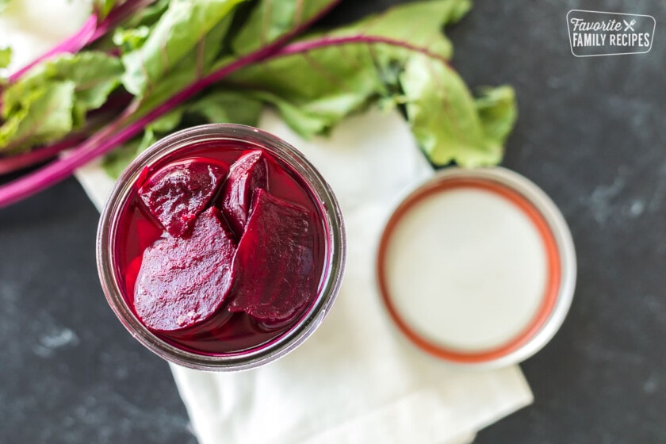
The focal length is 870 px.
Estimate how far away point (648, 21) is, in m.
0.406
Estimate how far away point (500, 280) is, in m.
0.384
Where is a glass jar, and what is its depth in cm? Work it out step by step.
Pixel: (223, 152)
Endpoints: (101, 221), (342, 269)
Span in the image = √((342 - 101)² + (269 - 221)²) = 246 px
True span ≈ 8.5 cm
Distance from the camera = focal length · true span / span in the image = 870 · 8.5 / 246 = 30.1 cm
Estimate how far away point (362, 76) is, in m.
0.376
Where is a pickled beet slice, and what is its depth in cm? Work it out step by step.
Pixel: (274, 261)
Endpoints: (268, 321), (279, 199)
Span in the image = √((279 - 268)² + (321 - 199)²) = 122 px
True span ≈ 4.1 cm
Distance from the camera = focal length · true span / span in the image = 870 · 4.1 / 122 = 29.2 cm
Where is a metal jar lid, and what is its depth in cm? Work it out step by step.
Pixel: (476, 267)
Endpoints: (418, 186), (538, 350)
Span in the image = √((538 - 418)² + (350 - 186)²) = 203 px
True span ≈ 8.9 cm
Distance from the camera = focal length · true span / span in the image = 870 · 8.9 / 203 = 38.1 cm
